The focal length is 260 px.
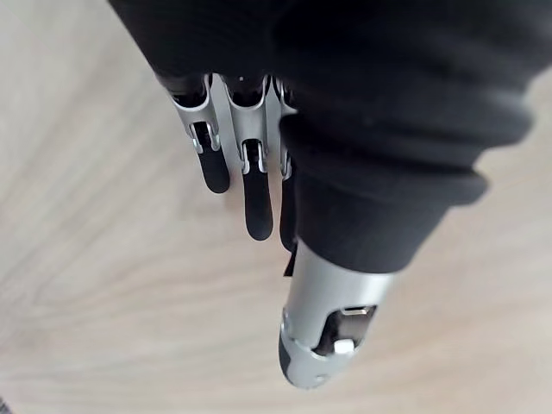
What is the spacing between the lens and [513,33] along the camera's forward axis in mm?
35

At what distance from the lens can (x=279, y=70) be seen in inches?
1.96

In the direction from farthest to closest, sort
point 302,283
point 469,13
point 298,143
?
point 302,283 → point 298,143 → point 469,13

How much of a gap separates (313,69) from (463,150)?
30 mm

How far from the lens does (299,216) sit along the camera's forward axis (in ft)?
0.23

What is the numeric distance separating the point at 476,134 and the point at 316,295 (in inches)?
2.18

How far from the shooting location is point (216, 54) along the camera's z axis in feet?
0.17

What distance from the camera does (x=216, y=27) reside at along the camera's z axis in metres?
0.05

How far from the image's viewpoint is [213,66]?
56 mm

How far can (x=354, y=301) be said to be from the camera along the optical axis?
0.243 feet

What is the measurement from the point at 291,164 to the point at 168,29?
7.5cm

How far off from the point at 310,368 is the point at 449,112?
111 millimetres

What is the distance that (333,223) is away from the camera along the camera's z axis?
6.2 cm

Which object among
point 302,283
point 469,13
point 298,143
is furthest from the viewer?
point 302,283

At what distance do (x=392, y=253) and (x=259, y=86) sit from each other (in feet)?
0.28

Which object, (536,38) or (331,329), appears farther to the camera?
(331,329)

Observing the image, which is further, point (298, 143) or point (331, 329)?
point (331, 329)

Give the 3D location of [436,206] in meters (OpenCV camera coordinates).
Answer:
(0.031, -0.002, 0.054)

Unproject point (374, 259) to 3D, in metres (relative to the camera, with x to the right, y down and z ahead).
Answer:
(0.022, 0.011, 0.064)

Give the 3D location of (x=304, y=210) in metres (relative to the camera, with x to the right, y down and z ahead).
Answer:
(0.005, -0.001, 0.066)

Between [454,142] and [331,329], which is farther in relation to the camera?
[331,329]

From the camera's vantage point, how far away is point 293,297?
0.09 metres
